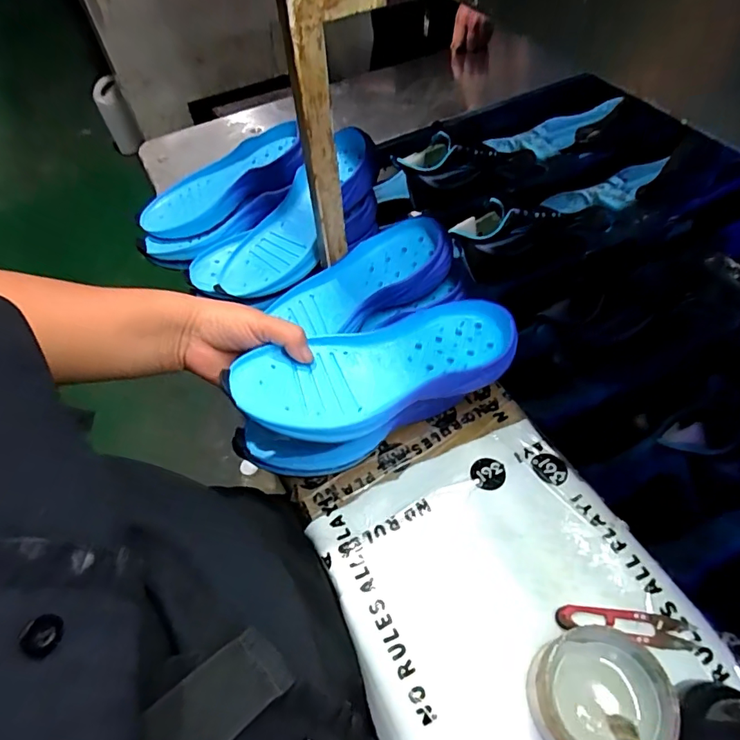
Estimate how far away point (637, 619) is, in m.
0.379
